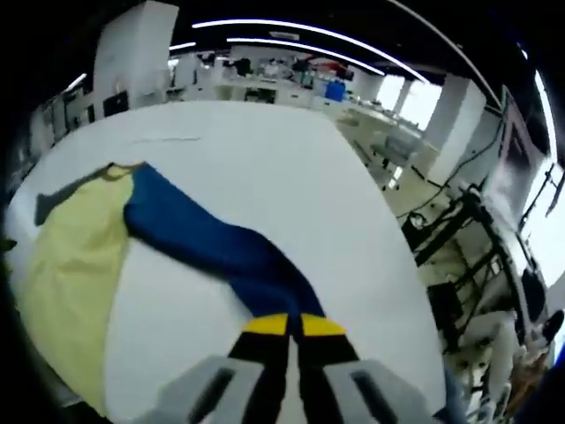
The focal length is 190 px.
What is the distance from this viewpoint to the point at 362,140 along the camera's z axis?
120.67 inches

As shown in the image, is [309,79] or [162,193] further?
[309,79]

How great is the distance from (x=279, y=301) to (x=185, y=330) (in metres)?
0.099

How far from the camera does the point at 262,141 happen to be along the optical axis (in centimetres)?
44.7

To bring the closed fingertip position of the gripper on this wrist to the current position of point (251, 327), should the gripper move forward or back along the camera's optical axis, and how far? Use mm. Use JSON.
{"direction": "back", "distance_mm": 38}

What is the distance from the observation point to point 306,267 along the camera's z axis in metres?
0.220

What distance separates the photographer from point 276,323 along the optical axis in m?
0.095

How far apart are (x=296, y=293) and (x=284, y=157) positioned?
333 millimetres

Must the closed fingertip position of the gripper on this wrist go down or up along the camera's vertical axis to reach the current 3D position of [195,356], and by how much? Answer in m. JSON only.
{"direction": "down", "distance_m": 0.062}

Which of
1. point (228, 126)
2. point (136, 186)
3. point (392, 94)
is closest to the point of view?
point (136, 186)

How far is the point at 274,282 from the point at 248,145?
368 mm

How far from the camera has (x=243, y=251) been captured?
0.665 feet

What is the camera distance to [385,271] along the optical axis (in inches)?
9.31

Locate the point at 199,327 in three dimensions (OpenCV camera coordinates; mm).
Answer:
(-87, 95, 146)

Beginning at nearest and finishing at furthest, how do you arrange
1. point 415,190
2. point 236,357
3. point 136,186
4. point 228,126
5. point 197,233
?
point 236,357 < point 197,233 < point 136,186 < point 228,126 < point 415,190

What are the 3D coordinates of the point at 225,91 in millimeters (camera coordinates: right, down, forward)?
(-933, -1969, 2015)

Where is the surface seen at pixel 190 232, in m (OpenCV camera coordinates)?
(-0.123, 0.005, 0.205)

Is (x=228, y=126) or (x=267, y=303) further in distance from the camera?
(x=228, y=126)

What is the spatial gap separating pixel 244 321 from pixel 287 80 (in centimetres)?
625.8

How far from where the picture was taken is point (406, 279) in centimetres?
23.3

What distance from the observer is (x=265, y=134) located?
48.9 cm

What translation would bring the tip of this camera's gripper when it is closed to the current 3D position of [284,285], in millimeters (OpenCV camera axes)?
(-16, -4, 34)

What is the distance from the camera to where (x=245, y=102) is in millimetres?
807

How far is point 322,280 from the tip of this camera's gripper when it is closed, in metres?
0.087

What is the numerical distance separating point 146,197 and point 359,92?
6.870 metres

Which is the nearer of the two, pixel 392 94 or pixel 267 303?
pixel 267 303

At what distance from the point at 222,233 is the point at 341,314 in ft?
0.549
